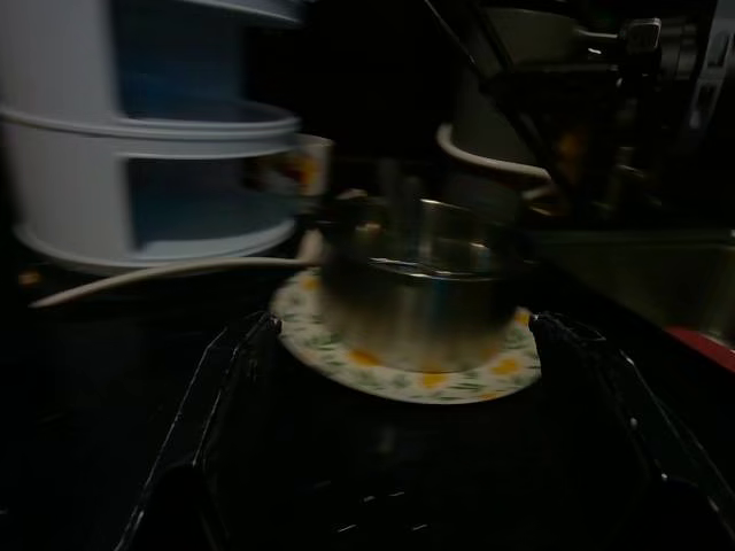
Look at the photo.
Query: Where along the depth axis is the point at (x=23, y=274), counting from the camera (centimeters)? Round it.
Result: 34 cm
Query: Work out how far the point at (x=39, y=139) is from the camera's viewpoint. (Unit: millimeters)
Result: 317 mm
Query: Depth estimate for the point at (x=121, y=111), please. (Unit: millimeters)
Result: 310 mm
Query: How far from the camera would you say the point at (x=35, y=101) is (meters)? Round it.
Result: 0.31 m
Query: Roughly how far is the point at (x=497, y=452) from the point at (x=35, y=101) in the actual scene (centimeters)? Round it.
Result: 36 cm
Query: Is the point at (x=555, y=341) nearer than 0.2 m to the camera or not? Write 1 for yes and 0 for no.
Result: 1
